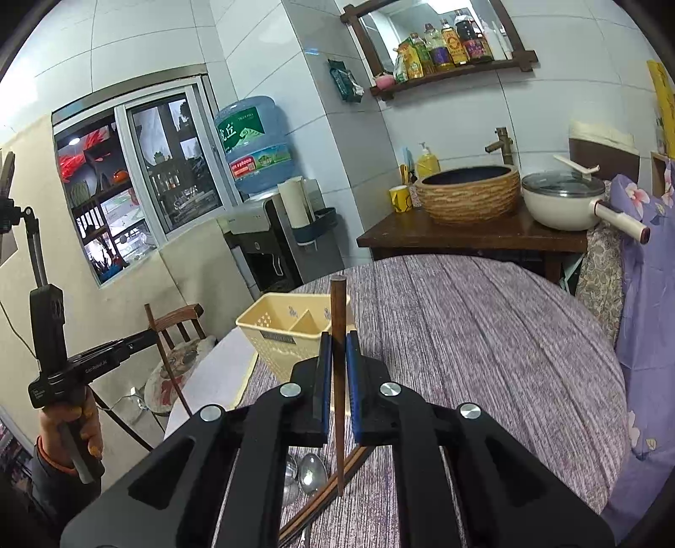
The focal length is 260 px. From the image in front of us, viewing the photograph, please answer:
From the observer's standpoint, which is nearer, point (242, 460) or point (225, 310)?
point (242, 460)

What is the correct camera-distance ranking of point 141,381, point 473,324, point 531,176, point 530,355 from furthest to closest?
point 141,381 → point 531,176 → point 473,324 → point 530,355

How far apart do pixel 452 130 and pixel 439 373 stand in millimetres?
1016

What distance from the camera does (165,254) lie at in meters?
0.89

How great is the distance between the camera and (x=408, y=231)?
2.804 ft

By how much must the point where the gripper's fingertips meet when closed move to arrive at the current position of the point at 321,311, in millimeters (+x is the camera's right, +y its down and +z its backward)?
(-21, 12, -194)

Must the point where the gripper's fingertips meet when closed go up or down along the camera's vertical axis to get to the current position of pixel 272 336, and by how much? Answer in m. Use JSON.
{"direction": "down", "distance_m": 0.034}

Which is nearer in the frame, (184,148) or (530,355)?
(530,355)

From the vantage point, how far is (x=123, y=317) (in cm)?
74.7

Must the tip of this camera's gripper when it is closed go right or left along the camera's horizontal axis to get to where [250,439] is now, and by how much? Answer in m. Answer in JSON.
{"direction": "left", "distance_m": 0.022}

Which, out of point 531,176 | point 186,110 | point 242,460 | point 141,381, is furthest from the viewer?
point 186,110

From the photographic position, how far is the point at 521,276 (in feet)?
1.41

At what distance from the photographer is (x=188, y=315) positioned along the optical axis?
0.81m

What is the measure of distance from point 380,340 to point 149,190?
3.467 feet

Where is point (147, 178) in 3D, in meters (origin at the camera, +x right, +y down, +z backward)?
(-0.801, -0.399, -0.824)

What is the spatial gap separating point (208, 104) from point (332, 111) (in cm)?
63.6

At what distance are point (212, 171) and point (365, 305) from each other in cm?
96.5

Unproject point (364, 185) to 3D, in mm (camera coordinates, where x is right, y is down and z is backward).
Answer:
(111, -351, -998)

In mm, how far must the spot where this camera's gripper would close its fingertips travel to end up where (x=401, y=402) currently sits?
65

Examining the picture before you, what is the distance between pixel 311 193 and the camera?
1.01m

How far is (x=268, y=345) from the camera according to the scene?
30.1 centimetres

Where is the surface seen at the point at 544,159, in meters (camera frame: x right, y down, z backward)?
(0.826, -0.451, -0.711)

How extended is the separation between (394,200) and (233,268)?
779 millimetres

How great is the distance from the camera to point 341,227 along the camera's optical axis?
107.1 centimetres

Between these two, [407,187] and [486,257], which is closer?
[486,257]

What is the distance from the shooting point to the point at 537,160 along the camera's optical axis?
73.6 cm

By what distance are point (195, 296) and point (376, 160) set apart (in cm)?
97.9
